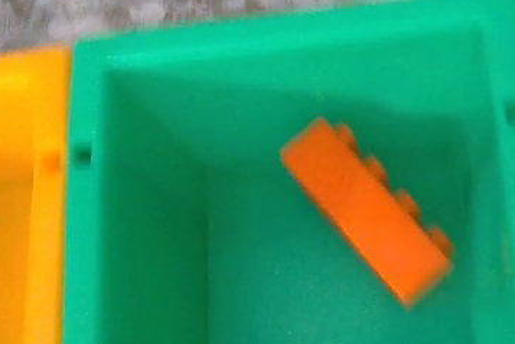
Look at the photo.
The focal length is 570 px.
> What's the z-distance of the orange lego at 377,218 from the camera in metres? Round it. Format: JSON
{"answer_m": 0.18}
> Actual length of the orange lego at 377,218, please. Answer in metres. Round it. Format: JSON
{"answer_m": 0.06}
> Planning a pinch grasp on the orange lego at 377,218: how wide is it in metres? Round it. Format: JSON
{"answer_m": 0.02}
